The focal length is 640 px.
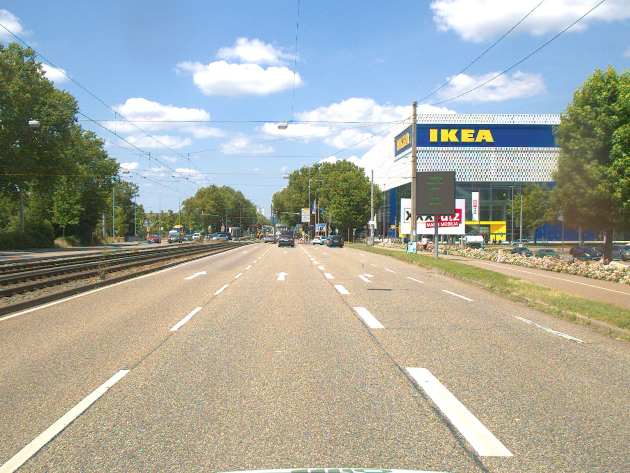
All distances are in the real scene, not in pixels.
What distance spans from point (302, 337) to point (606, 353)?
4.20m

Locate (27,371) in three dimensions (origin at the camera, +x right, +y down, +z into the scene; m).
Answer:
(-3.13, 1.40, 6.90)

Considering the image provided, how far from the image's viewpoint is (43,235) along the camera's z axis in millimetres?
68206

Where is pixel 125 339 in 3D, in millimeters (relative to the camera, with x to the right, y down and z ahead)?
(-2688, 1393, 9002)

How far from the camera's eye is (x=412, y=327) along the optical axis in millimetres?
10404

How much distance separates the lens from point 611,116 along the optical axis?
25.8 m

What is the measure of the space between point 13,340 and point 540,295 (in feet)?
38.7

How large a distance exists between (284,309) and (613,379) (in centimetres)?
705

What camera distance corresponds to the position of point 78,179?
6649 centimetres

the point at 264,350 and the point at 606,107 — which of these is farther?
the point at 606,107

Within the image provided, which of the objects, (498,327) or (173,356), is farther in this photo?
(498,327)

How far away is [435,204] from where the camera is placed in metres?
40.7

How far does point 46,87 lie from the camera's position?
58.4 metres

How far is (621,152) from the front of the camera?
25160 mm

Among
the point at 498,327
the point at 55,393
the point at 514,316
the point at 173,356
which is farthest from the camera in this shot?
the point at 514,316

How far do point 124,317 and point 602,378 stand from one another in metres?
7.93

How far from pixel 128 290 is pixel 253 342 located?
904cm

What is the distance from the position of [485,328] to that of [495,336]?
809 mm

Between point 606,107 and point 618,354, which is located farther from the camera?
point 606,107

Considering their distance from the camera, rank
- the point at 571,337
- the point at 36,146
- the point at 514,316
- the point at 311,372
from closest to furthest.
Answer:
1. the point at 311,372
2. the point at 571,337
3. the point at 514,316
4. the point at 36,146

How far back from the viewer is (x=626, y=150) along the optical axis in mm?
25285

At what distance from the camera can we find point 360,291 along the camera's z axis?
665 inches

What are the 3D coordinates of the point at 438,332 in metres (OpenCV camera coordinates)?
(1.92, 1.43, 9.97)
